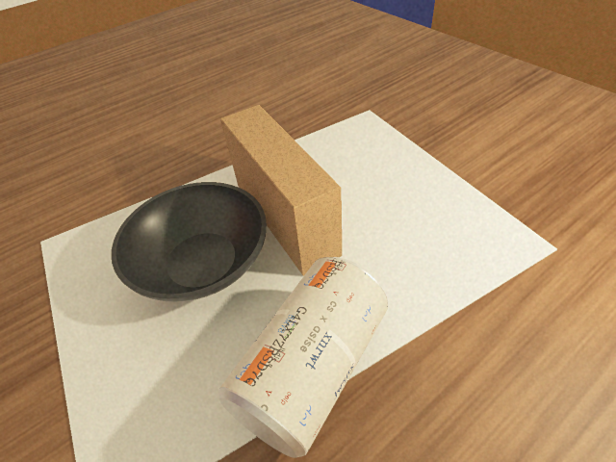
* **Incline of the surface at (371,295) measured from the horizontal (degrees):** 47°
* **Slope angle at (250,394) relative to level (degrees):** 6°
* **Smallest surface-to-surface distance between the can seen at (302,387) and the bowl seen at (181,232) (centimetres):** 4.5 cm
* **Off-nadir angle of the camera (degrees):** 42°
